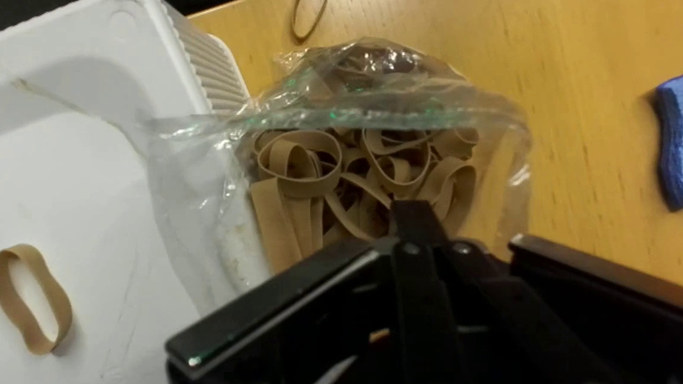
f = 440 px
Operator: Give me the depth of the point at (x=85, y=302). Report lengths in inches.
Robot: 9 inches
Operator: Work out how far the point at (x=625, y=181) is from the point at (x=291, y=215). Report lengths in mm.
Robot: 341 millimetres
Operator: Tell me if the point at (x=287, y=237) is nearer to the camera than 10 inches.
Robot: yes
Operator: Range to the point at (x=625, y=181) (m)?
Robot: 0.40 metres
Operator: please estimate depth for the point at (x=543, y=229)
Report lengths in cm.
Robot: 40 centimetres
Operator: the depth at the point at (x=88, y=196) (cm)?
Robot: 21 centimetres
